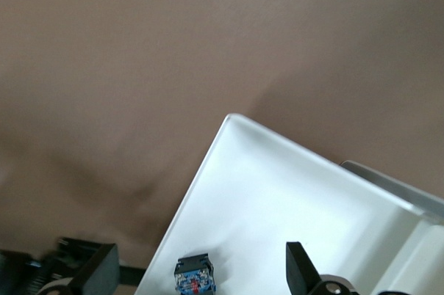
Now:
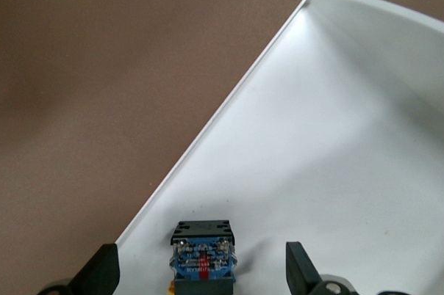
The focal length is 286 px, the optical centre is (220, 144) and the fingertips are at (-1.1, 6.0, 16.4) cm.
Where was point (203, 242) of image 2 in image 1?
[191, 274]
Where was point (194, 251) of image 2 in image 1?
[187, 279]
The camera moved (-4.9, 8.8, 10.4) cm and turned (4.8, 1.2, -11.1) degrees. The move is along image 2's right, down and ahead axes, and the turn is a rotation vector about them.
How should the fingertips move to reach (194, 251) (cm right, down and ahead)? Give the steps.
Same point in image 1: (187, 279)
Lens distortion: too large to triangulate
Depth by eye ≈ 16.0 cm
Right of the camera = (x - centre x) · depth / focal length = (194 - 220) · 16.0 / 286 = -1.5 cm
Down from the camera = (y - centre y) · depth / focal length = (251 - 144) · 16.0 / 286 = 6.0 cm
Offset = (right, down, depth) - fingertips = (-1.5, 6.0, 16.0) - (-1.1, 6.0, 16.4) = (-0.4, 0.0, -0.4) cm
Between the fingers? yes
